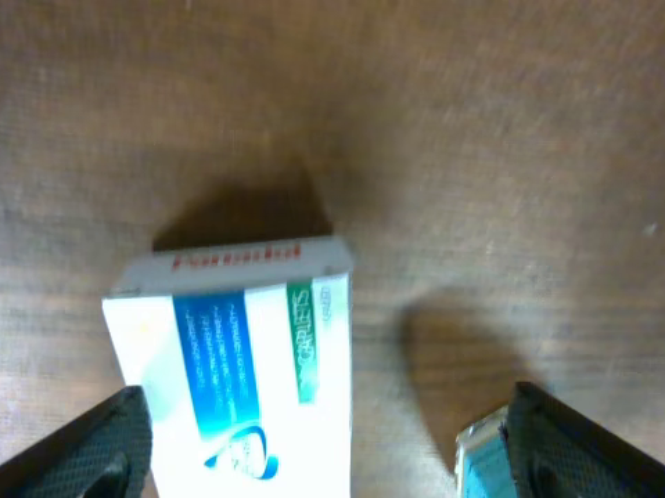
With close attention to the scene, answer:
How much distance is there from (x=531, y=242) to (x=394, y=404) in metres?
0.065

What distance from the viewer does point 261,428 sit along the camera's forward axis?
0.105m

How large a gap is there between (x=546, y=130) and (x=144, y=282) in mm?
105

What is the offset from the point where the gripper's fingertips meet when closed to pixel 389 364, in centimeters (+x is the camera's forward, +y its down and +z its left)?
(4.2, 0.1, -1.8)

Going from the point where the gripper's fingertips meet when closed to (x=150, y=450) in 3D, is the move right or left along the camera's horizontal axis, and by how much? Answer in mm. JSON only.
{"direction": "left", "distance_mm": 38}

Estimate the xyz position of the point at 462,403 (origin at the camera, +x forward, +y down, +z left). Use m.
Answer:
(0.146, 0.050, -0.042)

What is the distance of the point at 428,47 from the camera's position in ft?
0.346

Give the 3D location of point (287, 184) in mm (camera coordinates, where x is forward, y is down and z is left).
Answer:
(113, -16, 11)

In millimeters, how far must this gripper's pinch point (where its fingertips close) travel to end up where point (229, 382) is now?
23

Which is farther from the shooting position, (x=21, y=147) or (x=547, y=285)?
(x=547, y=285)

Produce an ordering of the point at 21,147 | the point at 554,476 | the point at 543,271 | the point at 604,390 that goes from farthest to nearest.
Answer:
1. the point at 604,390
2. the point at 543,271
3. the point at 21,147
4. the point at 554,476

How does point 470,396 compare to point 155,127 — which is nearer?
point 155,127

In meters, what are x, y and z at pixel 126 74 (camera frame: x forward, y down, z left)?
(0.100, -0.039, 0.046)

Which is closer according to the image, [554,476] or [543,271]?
[554,476]

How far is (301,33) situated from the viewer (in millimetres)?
101

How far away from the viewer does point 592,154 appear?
0.120m

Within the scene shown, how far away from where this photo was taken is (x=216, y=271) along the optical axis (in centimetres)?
9.8

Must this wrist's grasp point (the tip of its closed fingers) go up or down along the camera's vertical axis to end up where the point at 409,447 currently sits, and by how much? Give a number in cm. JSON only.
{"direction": "down", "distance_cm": 3.3}

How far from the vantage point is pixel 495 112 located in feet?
0.370

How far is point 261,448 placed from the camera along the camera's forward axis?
10.7 cm

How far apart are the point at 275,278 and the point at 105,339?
0.200 feet

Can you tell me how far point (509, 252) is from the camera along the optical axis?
0.128m

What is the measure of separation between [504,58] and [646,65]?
38mm

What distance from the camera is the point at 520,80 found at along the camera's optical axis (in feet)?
0.363

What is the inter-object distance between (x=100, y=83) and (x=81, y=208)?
0.030 meters

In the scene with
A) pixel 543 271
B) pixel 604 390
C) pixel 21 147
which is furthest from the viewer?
pixel 604 390
